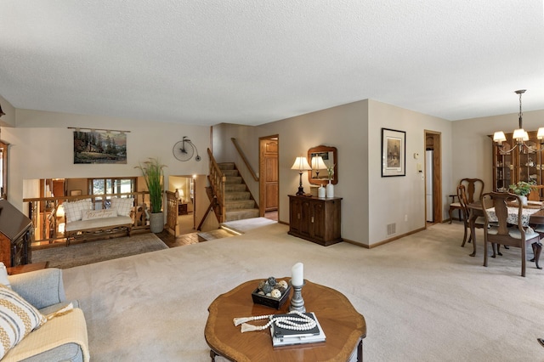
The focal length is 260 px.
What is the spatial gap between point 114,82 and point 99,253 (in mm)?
2793

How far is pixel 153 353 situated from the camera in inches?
72.9

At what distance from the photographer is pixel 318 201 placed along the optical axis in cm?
444

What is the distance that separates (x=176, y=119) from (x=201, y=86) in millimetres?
2627

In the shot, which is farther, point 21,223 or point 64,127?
point 64,127

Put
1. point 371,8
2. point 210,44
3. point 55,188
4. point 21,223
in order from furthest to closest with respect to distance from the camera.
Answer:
point 55,188 > point 21,223 > point 210,44 > point 371,8

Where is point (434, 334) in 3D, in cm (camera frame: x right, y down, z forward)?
(126, 119, 203)

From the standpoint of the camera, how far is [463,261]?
11.7 feet

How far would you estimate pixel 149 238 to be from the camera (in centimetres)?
536

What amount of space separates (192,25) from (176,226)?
15.2 feet

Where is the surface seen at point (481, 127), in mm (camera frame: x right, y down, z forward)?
(4585, -1181, 5730)

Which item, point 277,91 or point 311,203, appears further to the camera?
point 311,203

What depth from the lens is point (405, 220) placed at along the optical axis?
489 centimetres

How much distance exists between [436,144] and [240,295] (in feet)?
19.3

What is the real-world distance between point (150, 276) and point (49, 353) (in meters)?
1.97

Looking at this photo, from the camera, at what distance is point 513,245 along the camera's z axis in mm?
3199

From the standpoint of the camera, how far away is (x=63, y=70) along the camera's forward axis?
9.37ft

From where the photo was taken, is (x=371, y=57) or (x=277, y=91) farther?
(x=277, y=91)

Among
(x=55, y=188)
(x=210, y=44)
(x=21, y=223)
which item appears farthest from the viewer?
(x=55, y=188)

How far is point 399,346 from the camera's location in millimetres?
1907

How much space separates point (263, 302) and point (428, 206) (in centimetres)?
573

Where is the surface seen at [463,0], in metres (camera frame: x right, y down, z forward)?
(1.25, -1.18, 1.71)

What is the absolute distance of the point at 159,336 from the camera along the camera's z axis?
2.04 metres
